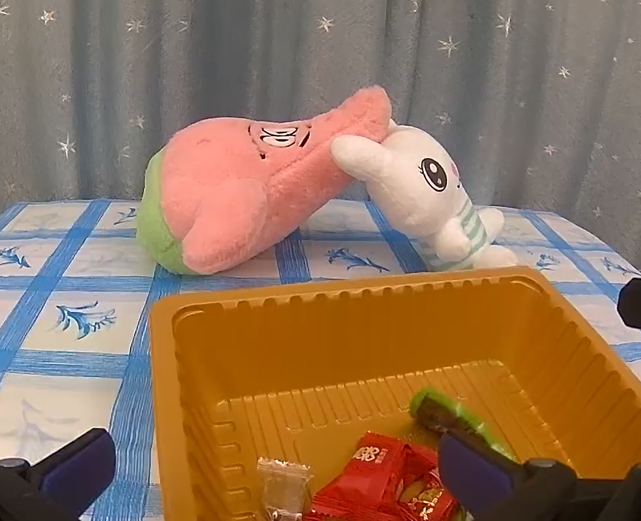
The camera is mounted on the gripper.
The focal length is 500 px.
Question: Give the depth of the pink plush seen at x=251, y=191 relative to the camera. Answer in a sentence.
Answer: The pink plush seen at x=251, y=191 lies at roughly 38.2 cm from the camera.

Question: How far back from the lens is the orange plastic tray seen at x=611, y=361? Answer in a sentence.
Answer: From the lens, the orange plastic tray seen at x=611, y=361 is about 26.8 cm away.

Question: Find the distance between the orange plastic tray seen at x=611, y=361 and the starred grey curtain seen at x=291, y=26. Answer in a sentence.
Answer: distance from the orange plastic tray seen at x=611, y=361 to the starred grey curtain seen at x=291, y=26 is roughly 50.6 cm

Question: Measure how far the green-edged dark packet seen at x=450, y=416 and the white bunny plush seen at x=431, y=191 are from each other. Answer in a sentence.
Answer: Measured in 3D, the distance from the green-edged dark packet seen at x=450, y=416 to the white bunny plush seen at x=431, y=191 is 19.2 cm.

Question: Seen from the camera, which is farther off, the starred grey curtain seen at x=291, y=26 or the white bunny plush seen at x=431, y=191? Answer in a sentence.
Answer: Of the starred grey curtain seen at x=291, y=26 and the white bunny plush seen at x=431, y=191, the more remote from the camera is the starred grey curtain.

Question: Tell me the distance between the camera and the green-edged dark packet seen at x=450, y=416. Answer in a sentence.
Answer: The depth of the green-edged dark packet seen at x=450, y=416 is 26.0 cm.

